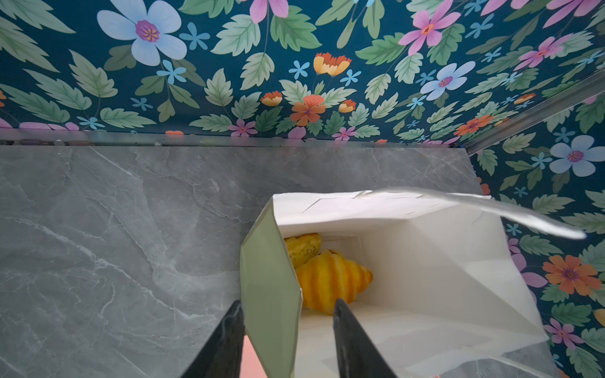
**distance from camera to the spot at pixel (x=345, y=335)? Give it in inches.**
2.9 in

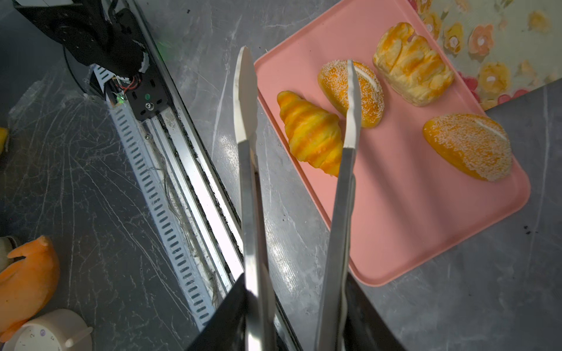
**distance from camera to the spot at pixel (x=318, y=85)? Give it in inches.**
12.8 in

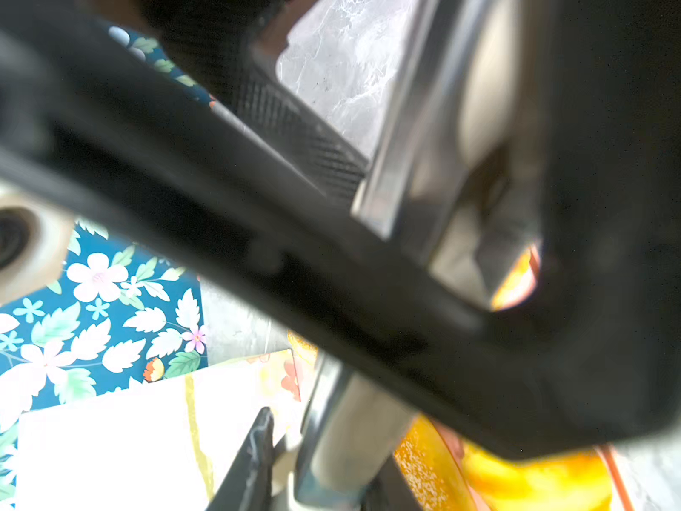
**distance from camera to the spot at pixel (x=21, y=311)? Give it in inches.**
16.1 in

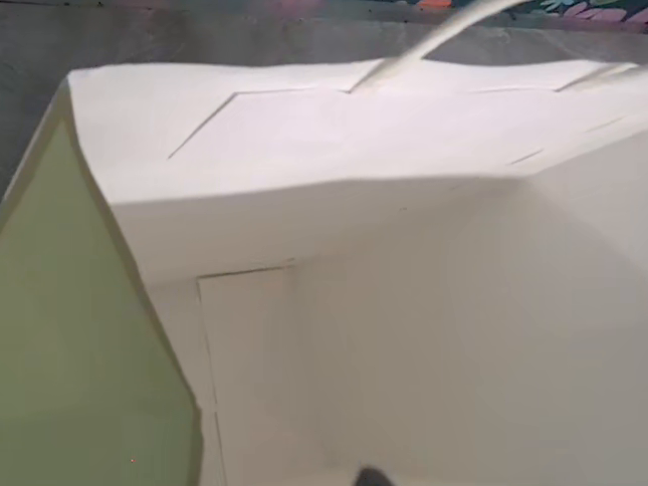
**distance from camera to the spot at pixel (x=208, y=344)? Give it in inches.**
15.7 in

